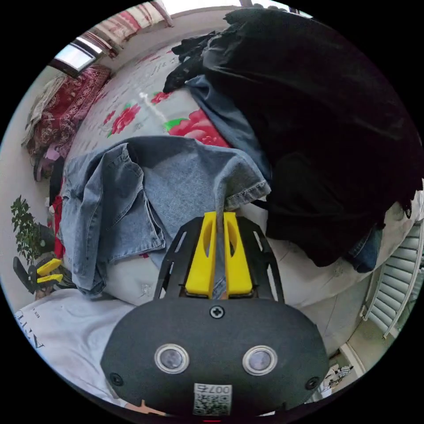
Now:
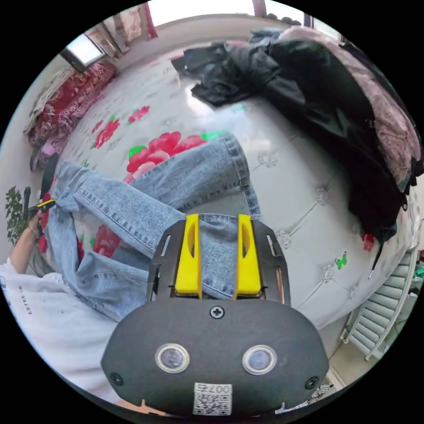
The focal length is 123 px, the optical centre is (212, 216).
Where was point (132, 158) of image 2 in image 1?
[172, 131]
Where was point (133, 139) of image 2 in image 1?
[166, 115]
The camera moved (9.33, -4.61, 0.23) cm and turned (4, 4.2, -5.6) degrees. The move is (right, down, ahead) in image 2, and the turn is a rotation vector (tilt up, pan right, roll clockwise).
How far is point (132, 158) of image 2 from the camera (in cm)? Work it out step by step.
Same point in image 1: (172, 131)
Lens distortion: too large to triangulate
Depth by eye ≈ 22.5 cm
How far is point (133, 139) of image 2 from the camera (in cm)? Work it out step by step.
Same point in image 1: (166, 115)
Lens distortion: too large to triangulate
Depth by eye ≈ 23.8 cm
